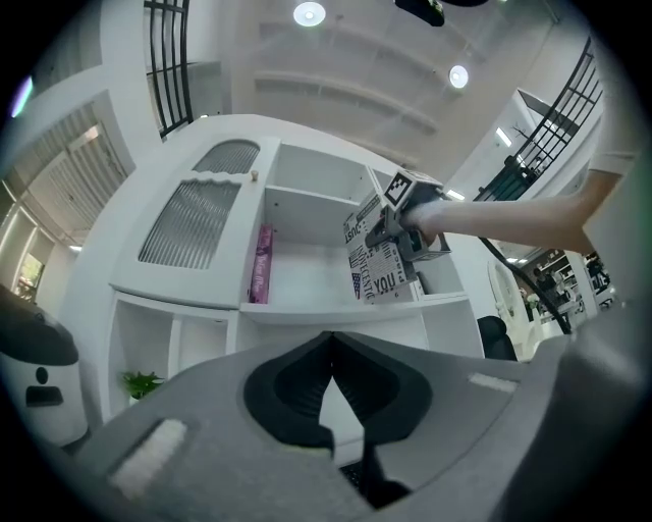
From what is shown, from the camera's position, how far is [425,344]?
555 mm

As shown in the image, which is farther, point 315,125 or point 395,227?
point 315,125

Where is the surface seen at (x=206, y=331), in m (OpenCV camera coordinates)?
(-0.379, 0.228, 0.375)

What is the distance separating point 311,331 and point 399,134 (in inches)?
202.47

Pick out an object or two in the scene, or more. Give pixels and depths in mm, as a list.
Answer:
- held book [381, 267]: 342 mm

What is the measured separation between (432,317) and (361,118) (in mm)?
4672

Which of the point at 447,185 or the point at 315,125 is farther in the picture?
the point at 447,185

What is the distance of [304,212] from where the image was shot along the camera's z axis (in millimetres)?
475

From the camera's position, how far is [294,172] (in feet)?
2.122

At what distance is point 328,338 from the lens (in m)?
0.097

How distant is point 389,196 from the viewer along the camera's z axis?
26.9cm

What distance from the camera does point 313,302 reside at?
0.521 meters

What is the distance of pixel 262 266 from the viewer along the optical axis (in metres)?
0.359

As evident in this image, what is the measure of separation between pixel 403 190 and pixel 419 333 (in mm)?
616

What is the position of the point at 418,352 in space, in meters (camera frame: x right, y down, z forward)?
(0.047, 0.050, 0.067)

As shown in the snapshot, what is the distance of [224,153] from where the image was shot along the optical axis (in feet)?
1.304

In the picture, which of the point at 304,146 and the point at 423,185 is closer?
the point at 423,185

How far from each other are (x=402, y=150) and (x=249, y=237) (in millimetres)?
5255
